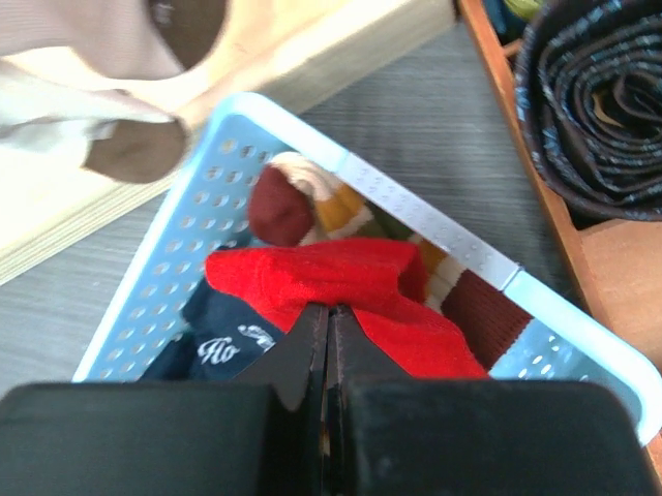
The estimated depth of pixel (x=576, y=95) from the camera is 0.184m.
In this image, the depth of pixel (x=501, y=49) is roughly 0.187m.
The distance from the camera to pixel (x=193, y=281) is 0.262m.
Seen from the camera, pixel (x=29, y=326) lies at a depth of 0.374m.
